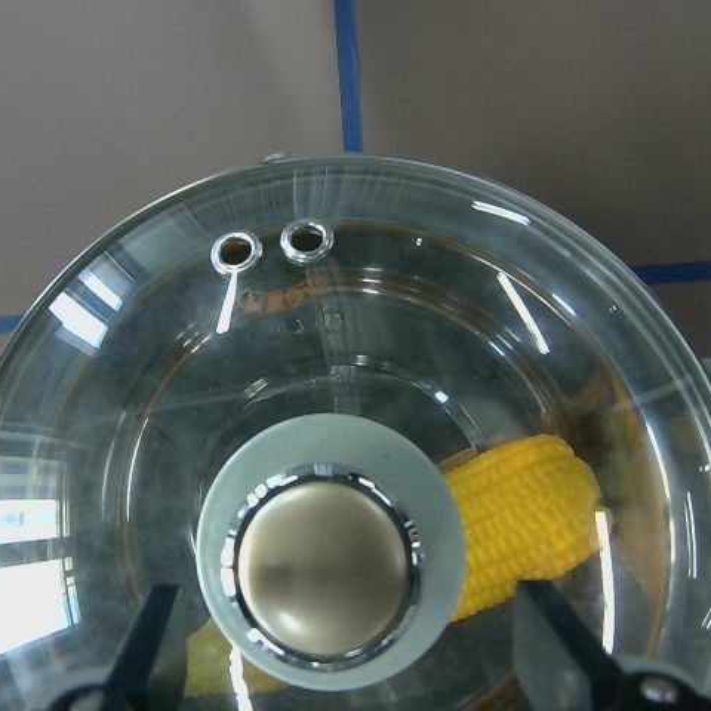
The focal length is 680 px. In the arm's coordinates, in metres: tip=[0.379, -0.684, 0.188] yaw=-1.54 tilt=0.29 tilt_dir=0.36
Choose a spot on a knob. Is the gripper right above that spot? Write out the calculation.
Knob: pixel (326, 563)
Going straight down, the gripper lands at: (347, 608)
Error right in the image ≈ -0.004 m
Error up in the image ≈ 0.011 m
Image right, in the arm's axes = (cos(yaw), sin(yaw)) = (cos(-1.54), sin(-1.54)) = (0.031, -1.000)
Image up, in the arm's axes = (-sin(yaw), cos(yaw)) = (1.000, 0.031)
Move = error right × image right + error up × image up = -0.004 × (0.031, -1.000) + 0.011 × (1.000, 0.031) = (0.011, 0.004) m
Goal = tip + move = (0.379, -0.684) + (0.011, 0.004) = (0.390, -0.680) m
Distance to move = √(0.011² + 0.004²) = 0.012 m
Lined up (within 0.02 m)? 0.012 < 0.02, so yes
